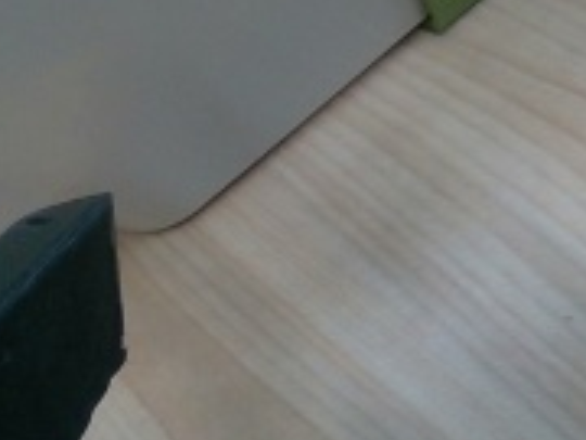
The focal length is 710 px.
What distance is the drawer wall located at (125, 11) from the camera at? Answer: Roughly 124 millimetres from the viewpoint.
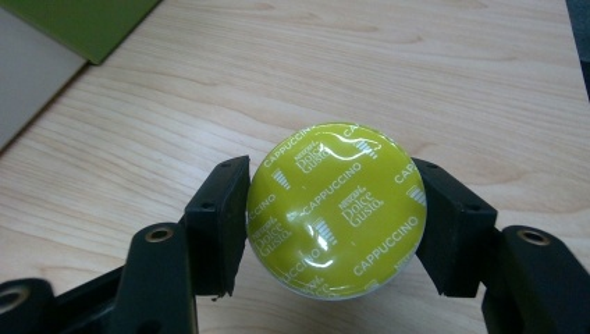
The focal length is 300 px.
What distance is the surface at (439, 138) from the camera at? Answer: Roughly 172 millimetres from the viewpoint.
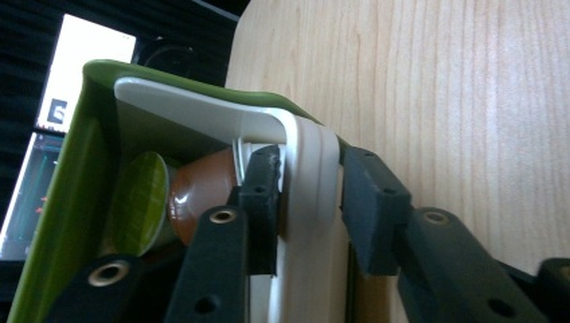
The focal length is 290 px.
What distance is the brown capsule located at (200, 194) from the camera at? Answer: Roughly 108 millimetres from the viewpoint.
